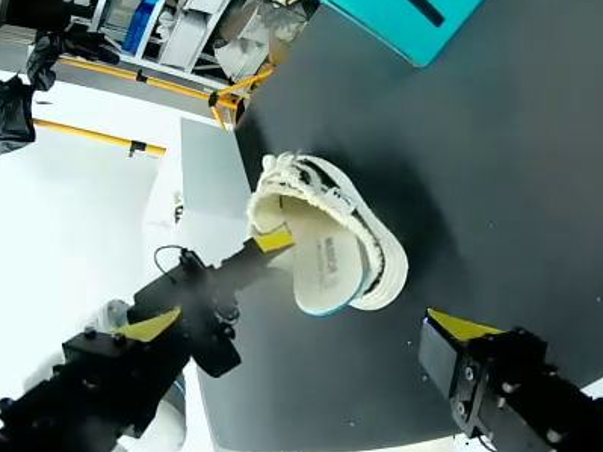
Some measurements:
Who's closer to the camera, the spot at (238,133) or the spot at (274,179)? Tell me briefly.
the spot at (274,179)

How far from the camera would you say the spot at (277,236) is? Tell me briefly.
Around 33.3 cm.

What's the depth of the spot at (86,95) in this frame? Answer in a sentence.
That's 163.7 cm.

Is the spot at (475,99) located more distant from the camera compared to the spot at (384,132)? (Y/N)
N

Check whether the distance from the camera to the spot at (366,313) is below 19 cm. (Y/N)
N

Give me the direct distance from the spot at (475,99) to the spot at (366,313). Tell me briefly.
25.3 cm or so.

